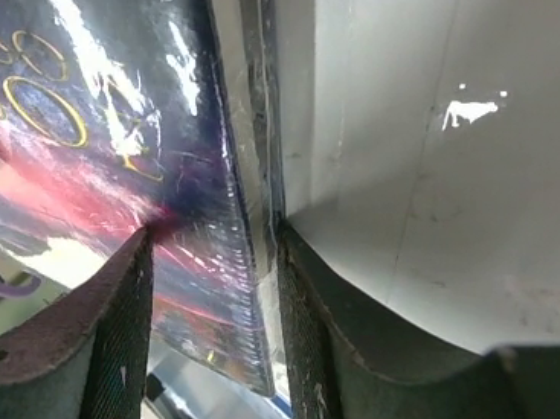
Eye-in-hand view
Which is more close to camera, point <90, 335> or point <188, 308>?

Point <90, 335>

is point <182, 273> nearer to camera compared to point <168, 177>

No

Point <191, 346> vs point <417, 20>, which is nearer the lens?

Point <417, 20>

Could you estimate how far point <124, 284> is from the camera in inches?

4.1 inches

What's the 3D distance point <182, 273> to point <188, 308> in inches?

1.1 inches

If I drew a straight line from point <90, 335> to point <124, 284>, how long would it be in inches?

0.9 inches

